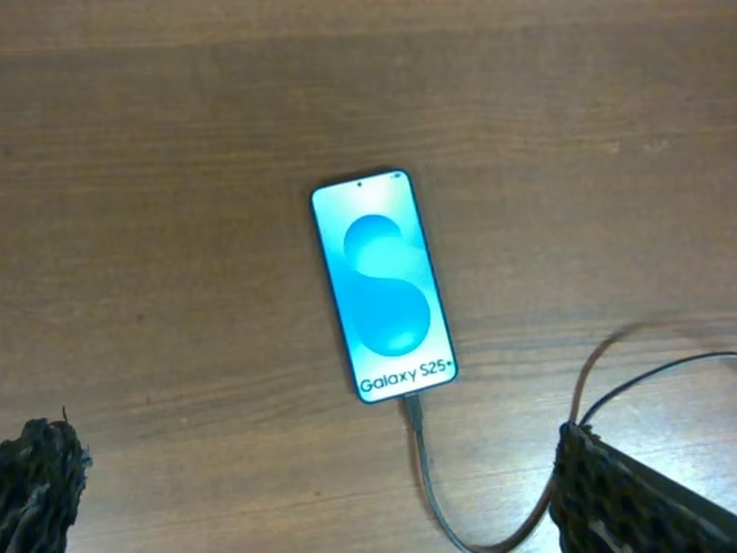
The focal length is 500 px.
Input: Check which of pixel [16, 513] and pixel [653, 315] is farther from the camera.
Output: pixel [653, 315]
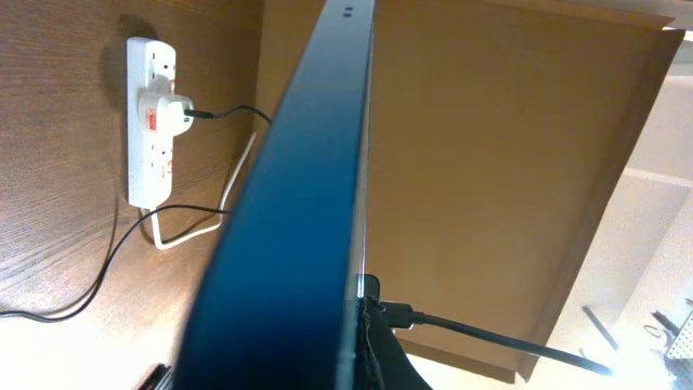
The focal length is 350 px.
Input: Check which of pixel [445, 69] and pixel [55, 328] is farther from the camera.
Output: pixel [445, 69]
